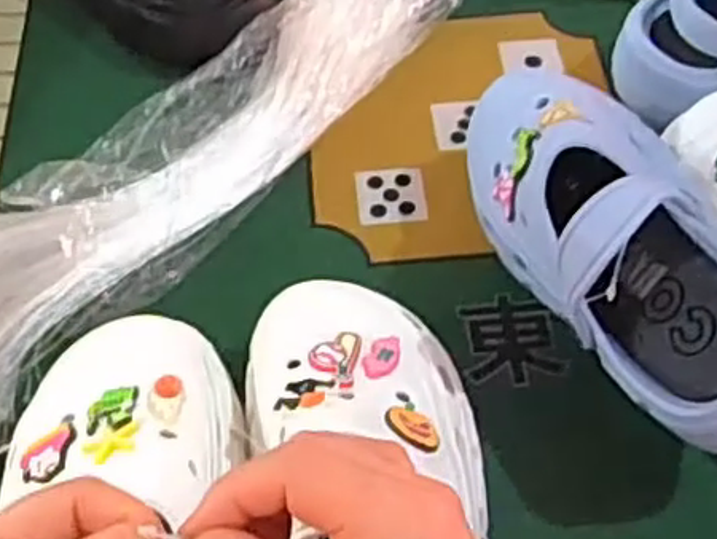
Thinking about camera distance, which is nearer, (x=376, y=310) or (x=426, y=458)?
(x=426, y=458)

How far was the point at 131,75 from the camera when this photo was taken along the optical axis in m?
0.696

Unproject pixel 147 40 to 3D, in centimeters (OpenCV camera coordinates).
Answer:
(-14.5, -15.9, 68.8)

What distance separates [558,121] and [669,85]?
0.143 metres

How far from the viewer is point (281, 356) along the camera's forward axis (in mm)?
491

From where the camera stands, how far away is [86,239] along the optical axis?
570 mm

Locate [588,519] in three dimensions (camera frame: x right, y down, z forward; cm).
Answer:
(11.9, 12.7, 51.8)

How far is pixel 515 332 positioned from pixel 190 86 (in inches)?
10.18

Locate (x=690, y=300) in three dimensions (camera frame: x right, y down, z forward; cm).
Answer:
(16.0, 1.5, 47.4)

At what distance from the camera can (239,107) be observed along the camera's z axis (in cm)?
64.4

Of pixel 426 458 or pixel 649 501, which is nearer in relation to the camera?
pixel 426 458

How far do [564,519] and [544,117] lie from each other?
0.687 feet

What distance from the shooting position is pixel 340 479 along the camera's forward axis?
302 millimetres

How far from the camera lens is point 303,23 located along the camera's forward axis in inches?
26.96

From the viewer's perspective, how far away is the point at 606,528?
51.8cm

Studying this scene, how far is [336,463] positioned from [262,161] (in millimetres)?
352

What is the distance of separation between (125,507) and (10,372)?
26.8cm

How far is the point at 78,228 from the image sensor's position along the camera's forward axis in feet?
1.868

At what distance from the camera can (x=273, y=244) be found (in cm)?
62.0

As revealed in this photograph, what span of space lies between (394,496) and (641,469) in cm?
26.7
